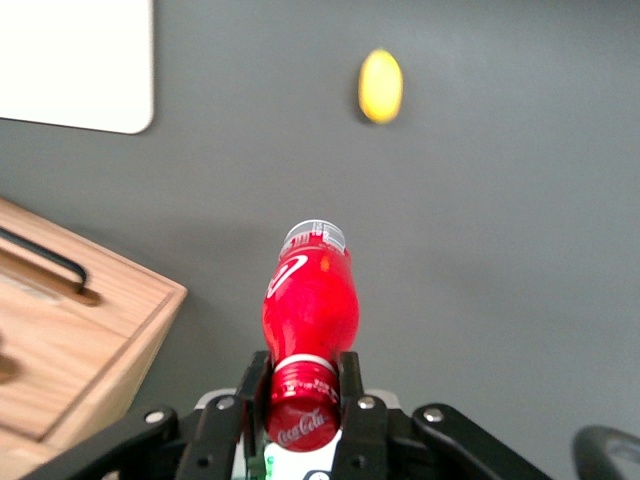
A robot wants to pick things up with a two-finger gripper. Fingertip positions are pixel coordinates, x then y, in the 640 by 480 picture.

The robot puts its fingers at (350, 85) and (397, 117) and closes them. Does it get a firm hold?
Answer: Yes

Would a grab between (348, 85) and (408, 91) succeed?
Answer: Yes

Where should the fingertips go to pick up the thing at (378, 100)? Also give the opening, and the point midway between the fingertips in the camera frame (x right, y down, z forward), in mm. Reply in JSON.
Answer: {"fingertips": [[352, 87], [405, 88]], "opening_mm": 70, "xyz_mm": [70, -199, 500]}

